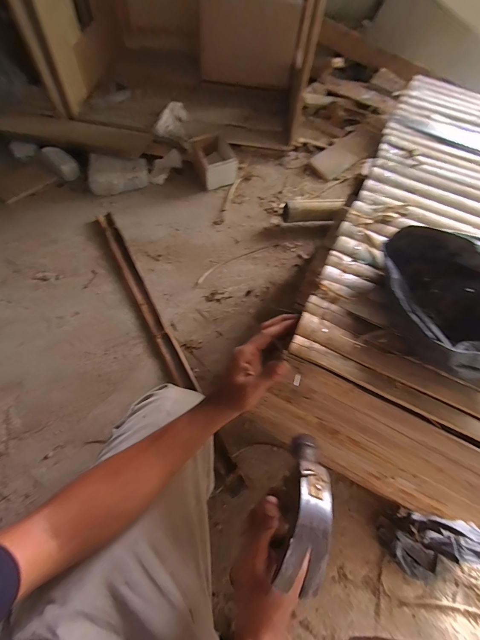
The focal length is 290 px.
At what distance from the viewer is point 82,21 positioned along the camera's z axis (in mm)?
1162

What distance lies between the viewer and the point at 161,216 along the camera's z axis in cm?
104.1

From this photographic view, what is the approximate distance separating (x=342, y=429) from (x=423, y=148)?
514 mm

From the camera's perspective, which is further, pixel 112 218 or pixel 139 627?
pixel 112 218

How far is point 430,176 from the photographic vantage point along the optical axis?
1.572 ft

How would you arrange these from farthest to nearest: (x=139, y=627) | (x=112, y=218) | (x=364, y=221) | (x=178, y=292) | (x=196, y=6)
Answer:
1. (x=196, y=6)
2. (x=112, y=218)
3. (x=178, y=292)
4. (x=364, y=221)
5. (x=139, y=627)

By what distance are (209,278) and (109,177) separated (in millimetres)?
572

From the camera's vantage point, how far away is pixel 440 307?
0.351 m

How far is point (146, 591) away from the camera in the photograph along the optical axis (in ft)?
1.100

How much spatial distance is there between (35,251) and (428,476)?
113.7cm

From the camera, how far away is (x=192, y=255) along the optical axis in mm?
954

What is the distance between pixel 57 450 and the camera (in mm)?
659

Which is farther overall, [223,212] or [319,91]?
[319,91]

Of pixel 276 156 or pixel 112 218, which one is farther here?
pixel 276 156

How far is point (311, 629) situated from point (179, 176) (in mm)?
1329

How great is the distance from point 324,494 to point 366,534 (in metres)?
0.544

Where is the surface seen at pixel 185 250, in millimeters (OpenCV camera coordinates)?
(-184, -233, 969)

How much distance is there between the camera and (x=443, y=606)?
0.587m

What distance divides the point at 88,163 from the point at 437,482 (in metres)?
1.335

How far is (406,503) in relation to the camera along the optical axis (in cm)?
59.4

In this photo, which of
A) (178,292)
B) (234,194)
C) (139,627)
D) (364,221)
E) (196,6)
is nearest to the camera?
(139,627)

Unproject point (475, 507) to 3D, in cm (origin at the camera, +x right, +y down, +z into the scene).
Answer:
(33.2, 26.5, 40.7)

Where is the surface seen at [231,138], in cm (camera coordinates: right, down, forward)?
(-3.5, -76.0, 120.7)
